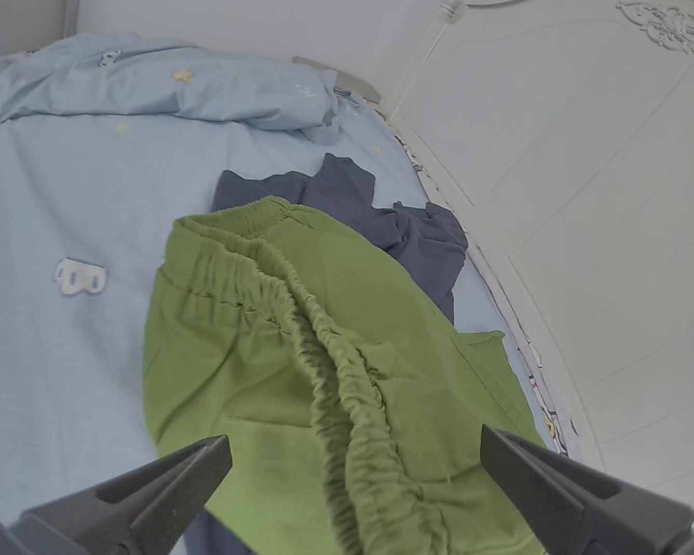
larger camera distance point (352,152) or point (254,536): point (352,152)
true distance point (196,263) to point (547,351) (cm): 45.8
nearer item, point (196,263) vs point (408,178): point (196,263)
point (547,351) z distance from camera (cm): 34.3
